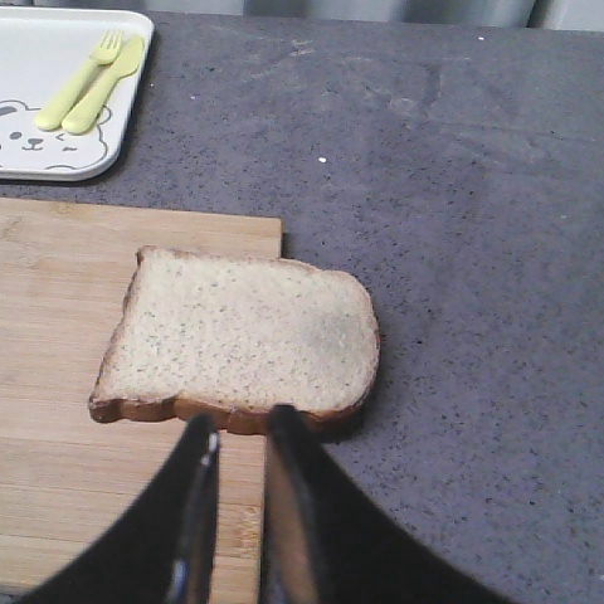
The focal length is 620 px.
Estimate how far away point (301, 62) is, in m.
0.59
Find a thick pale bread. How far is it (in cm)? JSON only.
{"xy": [224, 336], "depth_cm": 32.2}
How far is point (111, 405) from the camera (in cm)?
29.8
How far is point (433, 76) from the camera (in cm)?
57.4
